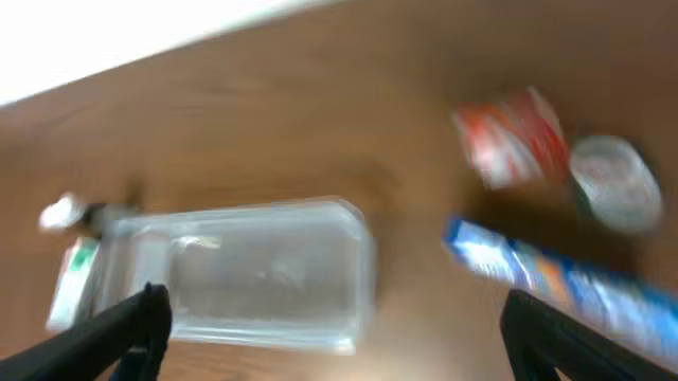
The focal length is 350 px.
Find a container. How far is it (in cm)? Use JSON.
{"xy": [262, 268], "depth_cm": 44.3}
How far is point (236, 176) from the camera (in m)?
0.49
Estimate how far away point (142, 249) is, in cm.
43.9
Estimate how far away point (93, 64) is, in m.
0.64
